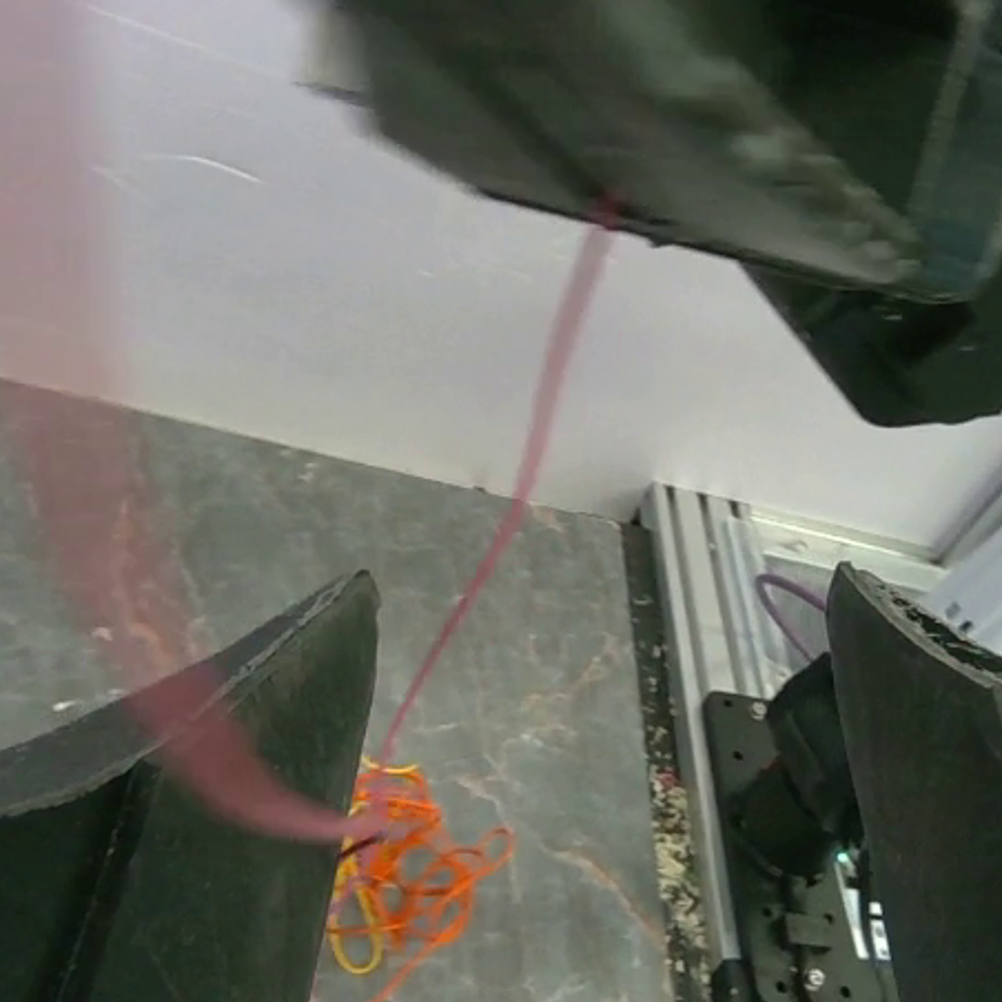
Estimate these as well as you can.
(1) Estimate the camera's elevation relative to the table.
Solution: 47.5 centimeters
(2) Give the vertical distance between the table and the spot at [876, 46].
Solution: 46.0 centimeters
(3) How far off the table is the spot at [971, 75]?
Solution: 46.1 centimeters
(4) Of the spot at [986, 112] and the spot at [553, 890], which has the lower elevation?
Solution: The spot at [553, 890]
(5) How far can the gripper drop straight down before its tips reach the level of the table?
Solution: 37.1 centimeters
